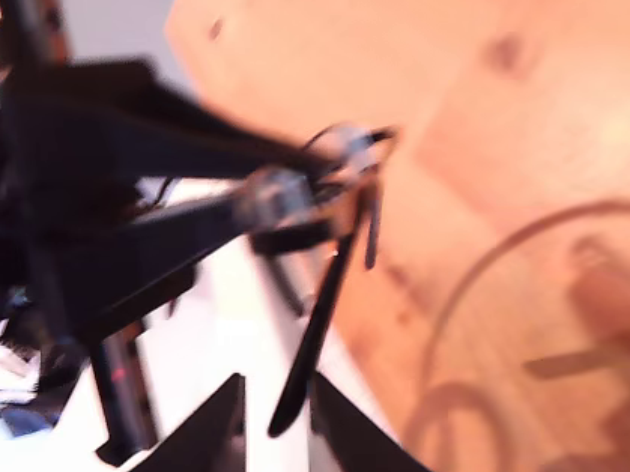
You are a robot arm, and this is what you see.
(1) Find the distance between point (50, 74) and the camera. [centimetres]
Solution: 17.5 centimetres from the camera.
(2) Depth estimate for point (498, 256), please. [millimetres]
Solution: I'd say 245 millimetres.
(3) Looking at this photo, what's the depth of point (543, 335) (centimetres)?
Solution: 21.8 centimetres, roughly.
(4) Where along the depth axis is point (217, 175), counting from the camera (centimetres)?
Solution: 16.8 centimetres.
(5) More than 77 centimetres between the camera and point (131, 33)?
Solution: yes
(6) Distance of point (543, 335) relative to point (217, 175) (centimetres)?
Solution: The distance is about 11.7 centimetres.
